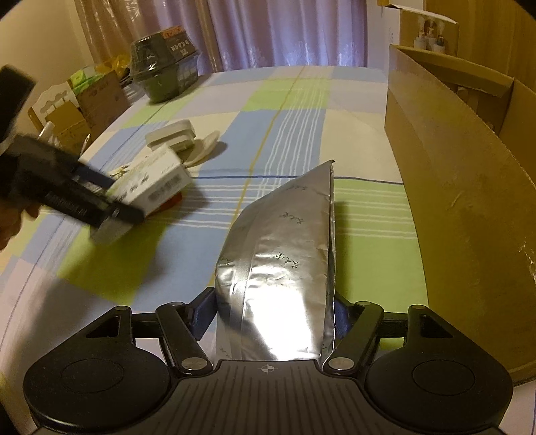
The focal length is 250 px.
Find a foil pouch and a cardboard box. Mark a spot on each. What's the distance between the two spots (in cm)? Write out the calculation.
Foil pouch: pixel (276, 263), depth: about 11.7 cm
Cardboard box: pixel (468, 175), depth: about 10.3 cm
Difference across the image: about 11.6 cm
Depth difference = 11.7 - 10.3 = 1.4 cm
Straight-line distance = sqrt(difference across the image^2 + depth difference^2) = sqrt(11.6^2 + 1.4^2) = 11.7 cm
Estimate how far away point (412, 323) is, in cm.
7.1
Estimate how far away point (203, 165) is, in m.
0.31
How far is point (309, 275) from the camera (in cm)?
11.1
